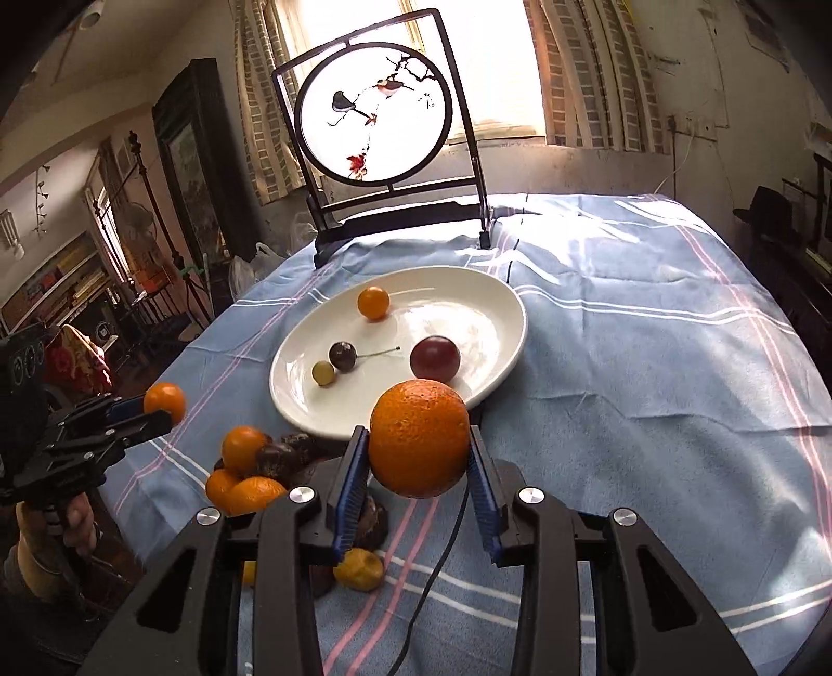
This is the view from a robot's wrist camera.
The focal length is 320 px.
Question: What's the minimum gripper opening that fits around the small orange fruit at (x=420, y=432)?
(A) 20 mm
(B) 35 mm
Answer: B

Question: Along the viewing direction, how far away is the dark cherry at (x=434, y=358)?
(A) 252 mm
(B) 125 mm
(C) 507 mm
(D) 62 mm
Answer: A

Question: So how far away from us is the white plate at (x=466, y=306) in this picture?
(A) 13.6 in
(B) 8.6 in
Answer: A

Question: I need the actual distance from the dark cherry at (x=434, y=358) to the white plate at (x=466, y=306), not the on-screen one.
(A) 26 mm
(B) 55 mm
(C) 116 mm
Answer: C

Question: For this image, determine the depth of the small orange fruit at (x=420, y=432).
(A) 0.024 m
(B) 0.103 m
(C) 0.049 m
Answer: B

